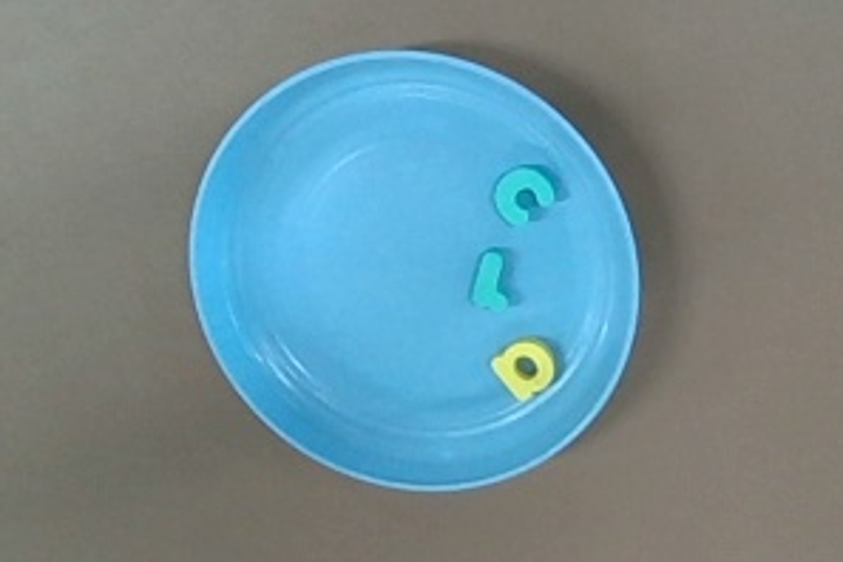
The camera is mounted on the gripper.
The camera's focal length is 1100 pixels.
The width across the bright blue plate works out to 19.4 centimeters.
